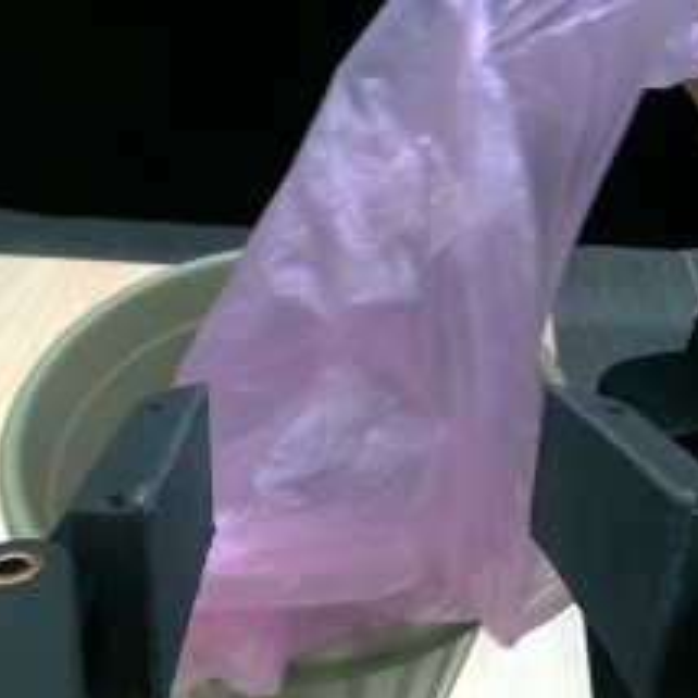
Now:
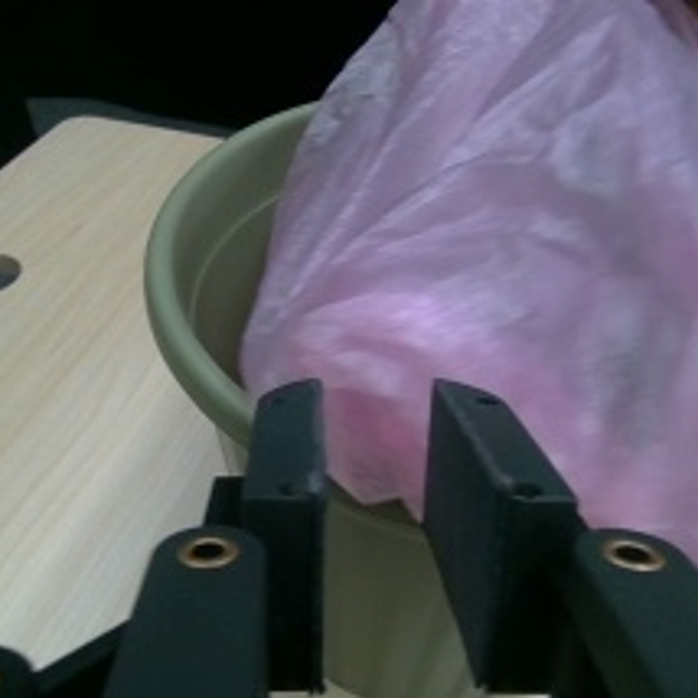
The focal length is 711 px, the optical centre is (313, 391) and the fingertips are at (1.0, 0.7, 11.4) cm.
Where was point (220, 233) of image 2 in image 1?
[88, 390]
